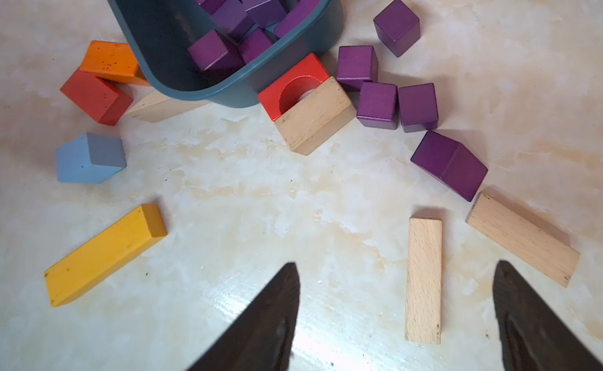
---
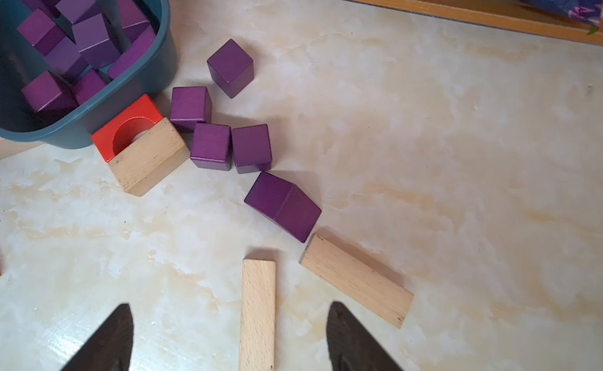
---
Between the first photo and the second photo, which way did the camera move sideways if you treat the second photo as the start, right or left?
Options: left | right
left
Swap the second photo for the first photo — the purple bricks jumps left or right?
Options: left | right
right
